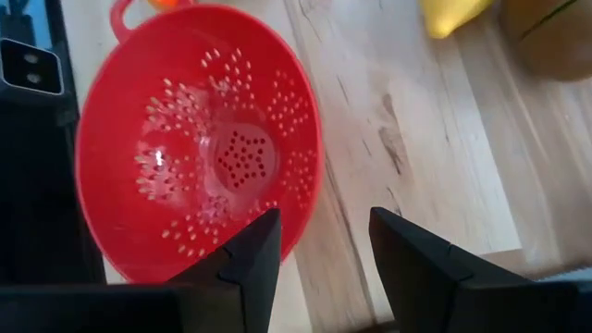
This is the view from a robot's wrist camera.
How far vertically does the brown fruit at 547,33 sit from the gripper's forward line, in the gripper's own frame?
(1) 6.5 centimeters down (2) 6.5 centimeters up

2

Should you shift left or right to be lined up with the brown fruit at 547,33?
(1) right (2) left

1

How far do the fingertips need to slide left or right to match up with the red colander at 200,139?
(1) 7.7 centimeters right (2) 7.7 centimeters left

2

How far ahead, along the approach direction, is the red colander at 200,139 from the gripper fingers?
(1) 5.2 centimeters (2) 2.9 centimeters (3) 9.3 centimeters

3

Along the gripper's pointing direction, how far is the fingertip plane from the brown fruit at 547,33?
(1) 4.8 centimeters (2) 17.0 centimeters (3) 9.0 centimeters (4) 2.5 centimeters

1

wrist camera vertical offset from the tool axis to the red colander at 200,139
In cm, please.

0.4 centimeters up

